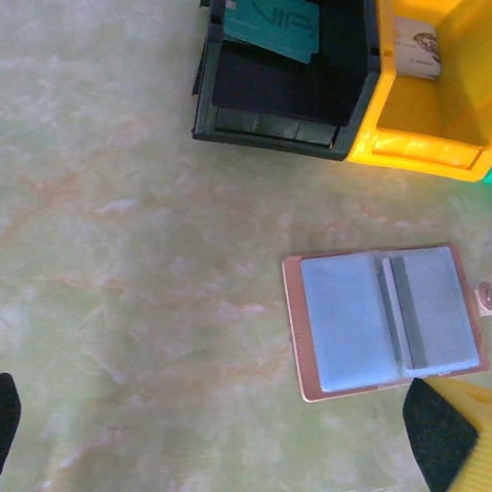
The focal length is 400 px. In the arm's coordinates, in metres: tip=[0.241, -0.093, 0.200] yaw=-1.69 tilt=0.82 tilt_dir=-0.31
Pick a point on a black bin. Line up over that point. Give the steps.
Black bin: pixel (279, 92)
Where the gripper would land: (157, 368)
Error right in the image ≈ 0.092 m
Error up in the image ≈ 0.226 m
Image right, in the arm's axes = (cos(yaw), sin(yaw)) = (cos(-1.69), sin(-1.69)) = (-0.119, -0.993)
Image up, in the arm's axes = (-sin(yaw), cos(yaw)) = (0.993, -0.119)
Move = error right · image right + error up · image up = 0.092 · (-0.119, -0.993) + 0.226 · (0.993, -0.119) = (0.213, -0.118) m
Target = tip + move = (0.241, -0.093) + (0.213, -0.118) = (0.454, -0.211) m
Distance to move = √(0.213² + (-0.118)²) = 0.244 m
Already lined up (within 0.02 m)? 0.244 ≥ 0.02, so no
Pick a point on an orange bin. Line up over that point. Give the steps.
Orange bin: pixel (433, 114)
Where the gripper would land: (157, 368)
Error right in the image ≈ 0.241 m
Error up in the image ≈ 0.225 m
Image right, in the arm's axes = (cos(yaw), sin(yaw)) = (cos(-1.69), sin(-1.69)) = (-0.119, -0.993)
Image up, in the arm's axes = (-sin(yaw), cos(yaw)) = (0.993, -0.119)
Move = error right · image right + error up · image up = 0.241 · (-0.119, -0.993) + 0.225 · (0.993, -0.119) = (0.195, -0.266) m
Target = tip + move = (0.241, -0.093) + (0.195, -0.266) = (0.436, -0.359) m
Distance to move = √(0.195² + (-0.266)²) = 0.330 m
Already lined up (within 0.02 m)? 0.330 ≥ 0.02, so no
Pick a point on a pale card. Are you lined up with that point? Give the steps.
Pale card: pixel (417, 46)
Where the gripper would land: (157, 368)
Error right in the image ≈ 0.227 m
Error up in the image ≈ 0.290 m
Image right, in the arm's axes = (cos(yaw), sin(yaw)) = (cos(-1.69), sin(-1.69)) = (-0.119, -0.993)
Image up, in the arm's axes = (-sin(yaw), cos(yaw)) = (0.993, -0.119)
Move = error right · image right + error up · image up = 0.227 · (-0.119, -0.993) + 0.290 · (0.993, -0.119) = (0.261, -0.260) m
Target = tip + move = (0.241, -0.093) + (0.261, -0.260) = (0.502, -0.353) m
Distance to move = √(0.261² + (-0.260)²) = 0.368 m
Lined up (within 0.02 m)? 0.368 ≥ 0.02, so no
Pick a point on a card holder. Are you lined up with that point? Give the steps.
Card holder: pixel (386, 321)
Where the gripper would land: (157, 368)
Error right in the image ≈ 0.170 m
Error up in the image ≈ 0.035 m
Image right, in the arm's axes = (cos(yaw), sin(yaw)) = (cos(-1.69), sin(-1.69)) = (-0.119, -0.993)
Image up, in the arm's axes = (-sin(yaw), cos(yaw)) = (0.993, -0.119)
Move = error right · image right + error up · image up = 0.170 · (-0.119, -0.993) + 0.035 · (0.993, -0.119) = (0.015, -0.173) m
Target = tip + move = (0.241, -0.093) + (0.015, -0.173) = (0.256, -0.266) m
Distance to move = √(0.015² + (-0.173)²) = 0.174 m
Lined up (within 0.02 m)? 0.174 ≥ 0.02, so no
